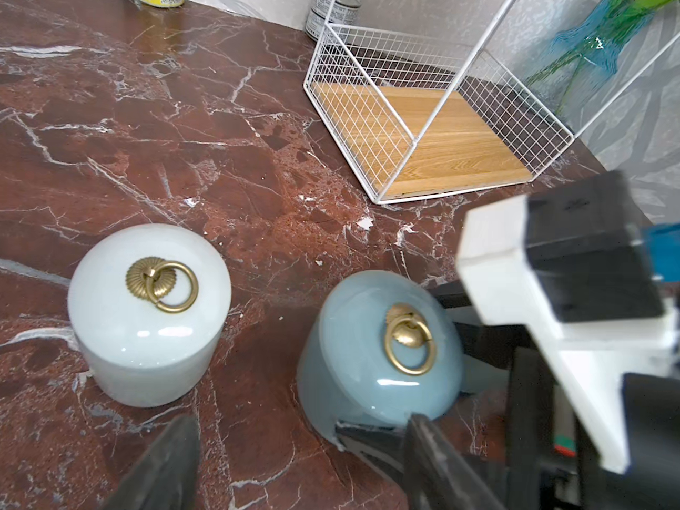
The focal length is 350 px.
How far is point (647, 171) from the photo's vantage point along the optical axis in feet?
2.397

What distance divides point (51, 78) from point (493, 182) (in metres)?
0.518

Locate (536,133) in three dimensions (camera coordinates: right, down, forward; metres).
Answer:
(0.351, -0.208, 0.676)

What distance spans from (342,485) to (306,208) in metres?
0.214

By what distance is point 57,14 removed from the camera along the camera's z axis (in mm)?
347

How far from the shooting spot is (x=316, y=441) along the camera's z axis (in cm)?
24.0

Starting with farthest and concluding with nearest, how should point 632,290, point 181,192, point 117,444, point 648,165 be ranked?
point 648,165, point 181,192, point 117,444, point 632,290

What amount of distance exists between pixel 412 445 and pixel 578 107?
848 mm

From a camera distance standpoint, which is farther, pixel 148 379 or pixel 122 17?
pixel 122 17

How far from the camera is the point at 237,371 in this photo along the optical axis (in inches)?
9.47

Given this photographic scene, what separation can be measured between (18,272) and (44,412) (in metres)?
0.090

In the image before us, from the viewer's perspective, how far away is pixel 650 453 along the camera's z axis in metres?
0.145

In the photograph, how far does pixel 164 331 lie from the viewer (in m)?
0.153

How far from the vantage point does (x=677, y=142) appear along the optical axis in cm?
69.3

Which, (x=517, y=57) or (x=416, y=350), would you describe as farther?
(x=517, y=57)

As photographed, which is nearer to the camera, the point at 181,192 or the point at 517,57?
the point at 181,192

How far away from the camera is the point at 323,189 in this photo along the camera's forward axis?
37.0 centimetres

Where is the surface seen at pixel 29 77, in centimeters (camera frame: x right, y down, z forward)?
(-29.1, -15.6, 29.1)

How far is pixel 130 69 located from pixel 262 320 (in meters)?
0.300

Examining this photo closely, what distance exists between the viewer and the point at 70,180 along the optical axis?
0.846 ft

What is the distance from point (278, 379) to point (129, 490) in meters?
0.187

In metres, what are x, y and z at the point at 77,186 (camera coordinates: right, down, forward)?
(-0.210, -0.051, 0.257)

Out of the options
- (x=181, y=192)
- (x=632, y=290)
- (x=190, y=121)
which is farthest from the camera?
(x=190, y=121)
